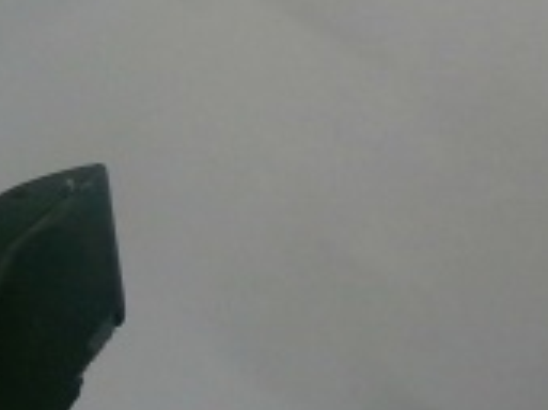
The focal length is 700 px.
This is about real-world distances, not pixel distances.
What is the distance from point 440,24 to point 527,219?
0.302ft

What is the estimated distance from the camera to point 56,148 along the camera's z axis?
0.256 m

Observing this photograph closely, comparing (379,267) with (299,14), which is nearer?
(379,267)

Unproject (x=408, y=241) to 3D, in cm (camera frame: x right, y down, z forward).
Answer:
(4.1, 1.1, 20.9)

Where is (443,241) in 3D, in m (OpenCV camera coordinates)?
(0.051, 0.011, 0.206)

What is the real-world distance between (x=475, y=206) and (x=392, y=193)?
2.7 cm

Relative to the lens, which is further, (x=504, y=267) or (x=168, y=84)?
(x=168, y=84)

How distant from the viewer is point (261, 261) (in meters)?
0.216

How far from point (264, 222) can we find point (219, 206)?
1.6 cm

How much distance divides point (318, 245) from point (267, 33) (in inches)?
3.84

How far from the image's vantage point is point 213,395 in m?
0.196

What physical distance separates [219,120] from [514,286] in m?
0.117

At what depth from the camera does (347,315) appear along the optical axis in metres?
0.200

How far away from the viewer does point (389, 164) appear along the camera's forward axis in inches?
8.90

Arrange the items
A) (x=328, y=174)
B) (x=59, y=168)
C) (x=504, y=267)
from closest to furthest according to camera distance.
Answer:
(x=504, y=267) → (x=328, y=174) → (x=59, y=168)

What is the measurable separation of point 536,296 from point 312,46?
127 millimetres

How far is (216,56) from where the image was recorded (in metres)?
0.269

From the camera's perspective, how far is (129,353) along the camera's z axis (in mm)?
207

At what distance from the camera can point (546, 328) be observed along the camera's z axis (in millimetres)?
186

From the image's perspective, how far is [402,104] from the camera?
0.239 meters

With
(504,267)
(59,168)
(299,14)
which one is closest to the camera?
(504,267)

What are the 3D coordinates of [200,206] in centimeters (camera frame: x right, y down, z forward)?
(-2.2, 0.0, 23.1)

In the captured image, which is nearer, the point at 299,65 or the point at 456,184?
the point at 456,184
